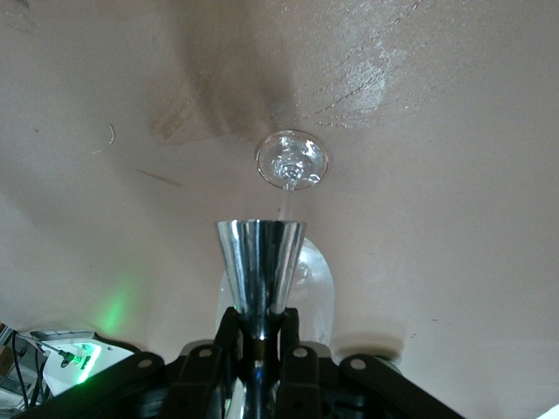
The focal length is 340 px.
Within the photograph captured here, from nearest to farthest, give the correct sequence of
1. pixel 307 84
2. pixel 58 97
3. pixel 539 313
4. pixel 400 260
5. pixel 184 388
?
pixel 184 388
pixel 307 84
pixel 58 97
pixel 400 260
pixel 539 313

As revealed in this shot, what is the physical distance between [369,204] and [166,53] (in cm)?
23.4

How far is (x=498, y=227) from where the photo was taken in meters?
0.365

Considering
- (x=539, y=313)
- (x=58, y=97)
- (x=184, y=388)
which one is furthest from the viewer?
(x=539, y=313)

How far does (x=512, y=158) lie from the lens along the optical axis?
298 millimetres

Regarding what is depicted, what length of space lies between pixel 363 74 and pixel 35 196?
38.6 centimetres

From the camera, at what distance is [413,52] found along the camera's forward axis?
0.240 meters

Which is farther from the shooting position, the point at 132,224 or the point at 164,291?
the point at 164,291

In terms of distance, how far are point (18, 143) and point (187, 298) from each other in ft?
1.036

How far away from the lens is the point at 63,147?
0.333 metres

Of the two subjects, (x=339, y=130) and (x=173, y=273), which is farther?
(x=173, y=273)

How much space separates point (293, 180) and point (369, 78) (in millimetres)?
119

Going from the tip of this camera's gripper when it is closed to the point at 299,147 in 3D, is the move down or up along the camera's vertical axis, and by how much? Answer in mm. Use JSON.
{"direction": "up", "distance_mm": 122}

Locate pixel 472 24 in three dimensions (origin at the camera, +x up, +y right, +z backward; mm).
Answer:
(126, 127, -223)

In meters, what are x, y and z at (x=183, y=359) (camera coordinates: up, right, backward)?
(-0.053, -0.036, -0.122)

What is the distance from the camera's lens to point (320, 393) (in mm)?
91

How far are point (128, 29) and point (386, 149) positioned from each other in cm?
22.7

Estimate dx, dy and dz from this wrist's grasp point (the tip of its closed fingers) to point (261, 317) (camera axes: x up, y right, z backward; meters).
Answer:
(0.020, 0.002, 0.026)

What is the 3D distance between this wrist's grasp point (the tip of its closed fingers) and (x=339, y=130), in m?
0.195

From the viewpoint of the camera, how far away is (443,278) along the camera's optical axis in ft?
1.462

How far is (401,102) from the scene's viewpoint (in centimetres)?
26.9

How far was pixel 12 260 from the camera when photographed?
20.05 inches

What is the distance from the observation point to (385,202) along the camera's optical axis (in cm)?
35.2

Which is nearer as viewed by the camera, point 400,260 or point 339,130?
point 339,130

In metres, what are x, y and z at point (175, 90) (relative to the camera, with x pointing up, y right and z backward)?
(0.101, -0.088, -0.278)

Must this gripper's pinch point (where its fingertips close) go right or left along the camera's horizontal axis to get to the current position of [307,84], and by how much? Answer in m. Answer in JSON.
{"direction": "right", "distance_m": 0.030}

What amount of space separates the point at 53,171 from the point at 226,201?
0.187 metres
